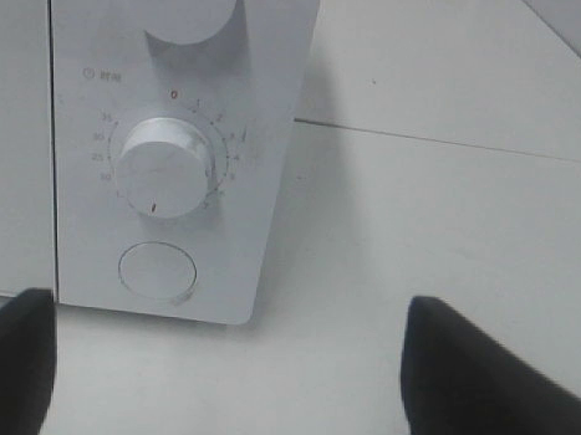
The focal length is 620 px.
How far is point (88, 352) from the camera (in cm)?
29.2
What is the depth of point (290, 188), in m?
0.427
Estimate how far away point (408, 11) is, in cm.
79.4
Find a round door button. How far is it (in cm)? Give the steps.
Pixel: (158, 270)
Endpoints: (120, 265), (195, 275)
Apparent span = sqrt((195 - 120)^2 + (275 - 265)^2) = 76 px
Real span ≈ 3.4 cm
Depth = focal length * real span / apparent span = 620 * 3.4 / 76 = 27.7 cm
